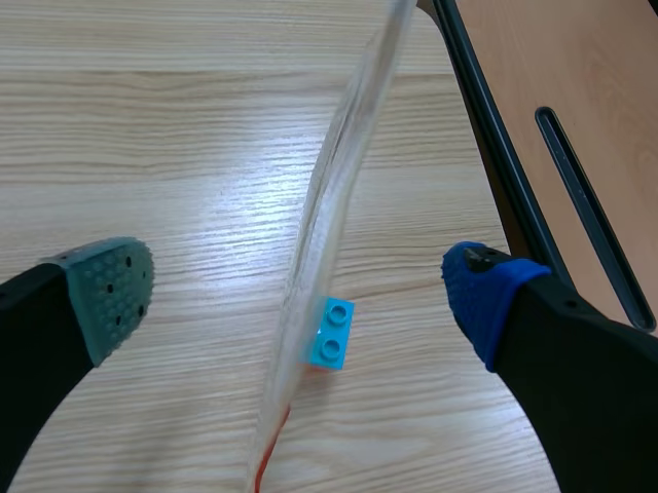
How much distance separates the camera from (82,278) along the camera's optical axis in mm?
92

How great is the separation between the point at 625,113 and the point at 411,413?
0.327m

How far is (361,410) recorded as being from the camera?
220mm

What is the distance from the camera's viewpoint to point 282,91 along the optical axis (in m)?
0.279

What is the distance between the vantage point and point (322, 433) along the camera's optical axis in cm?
21.1

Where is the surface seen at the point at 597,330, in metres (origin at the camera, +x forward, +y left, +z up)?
(0.068, -0.045, -0.015)

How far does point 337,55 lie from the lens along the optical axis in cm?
30.2

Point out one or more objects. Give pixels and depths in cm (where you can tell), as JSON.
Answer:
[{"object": "light-blue two-stud brick", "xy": [331, 335], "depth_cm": 18.8}, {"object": "clear laminated sheet", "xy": [339, 196]}]

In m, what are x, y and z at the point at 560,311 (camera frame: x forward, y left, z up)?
(0.077, -0.044, -0.013)

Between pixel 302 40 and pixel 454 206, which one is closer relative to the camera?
pixel 454 206

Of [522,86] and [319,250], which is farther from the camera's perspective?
[522,86]

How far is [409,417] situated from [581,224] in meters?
0.196

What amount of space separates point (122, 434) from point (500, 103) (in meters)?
0.338

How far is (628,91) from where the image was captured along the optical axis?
1.192 feet

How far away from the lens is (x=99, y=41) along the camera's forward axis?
25.9 cm

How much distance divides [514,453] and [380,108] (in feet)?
0.790

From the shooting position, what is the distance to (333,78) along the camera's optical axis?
0.962 feet

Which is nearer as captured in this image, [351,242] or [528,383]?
[528,383]
